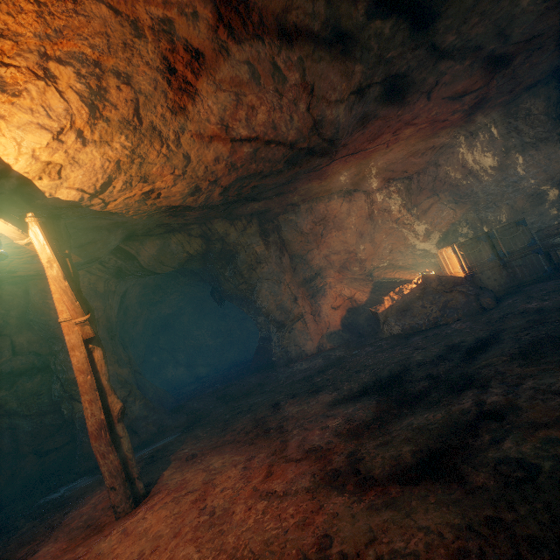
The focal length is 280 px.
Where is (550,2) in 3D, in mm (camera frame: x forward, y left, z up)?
(4508, -4360, 4473)

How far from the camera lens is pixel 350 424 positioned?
3998 millimetres

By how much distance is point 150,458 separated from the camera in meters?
5.80

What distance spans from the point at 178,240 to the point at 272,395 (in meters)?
5.30

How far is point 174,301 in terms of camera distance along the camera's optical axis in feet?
48.2

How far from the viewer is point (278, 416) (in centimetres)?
532

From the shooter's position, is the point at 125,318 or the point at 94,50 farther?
the point at 125,318

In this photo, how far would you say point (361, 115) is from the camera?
18.0 feet

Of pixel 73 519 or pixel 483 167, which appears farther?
pixel 483 167

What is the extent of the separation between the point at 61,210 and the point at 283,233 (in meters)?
7.09

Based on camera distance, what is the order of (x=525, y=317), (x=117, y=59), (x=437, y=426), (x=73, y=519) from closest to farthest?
(x=437, y=426) < (x=117, y=59) < (x=73, y=519) < (x=525, y=317)

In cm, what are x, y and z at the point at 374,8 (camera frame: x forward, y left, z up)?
(374, -127, 363)

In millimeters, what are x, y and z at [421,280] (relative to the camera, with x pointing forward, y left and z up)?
(8773, -4428, -14)

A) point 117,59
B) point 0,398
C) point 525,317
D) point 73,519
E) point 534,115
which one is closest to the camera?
point 117,59

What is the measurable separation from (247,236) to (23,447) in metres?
8.39

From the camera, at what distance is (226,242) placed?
9.41 meters

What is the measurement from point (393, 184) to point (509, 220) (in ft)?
14.1

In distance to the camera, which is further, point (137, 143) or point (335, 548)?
point (137, 143)

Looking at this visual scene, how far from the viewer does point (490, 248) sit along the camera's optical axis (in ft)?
27.1

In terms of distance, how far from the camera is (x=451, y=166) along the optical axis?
33.8ft

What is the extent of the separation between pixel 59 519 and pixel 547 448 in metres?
6.77

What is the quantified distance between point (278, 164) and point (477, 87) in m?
4.94

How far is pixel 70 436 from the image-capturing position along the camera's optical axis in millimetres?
7750
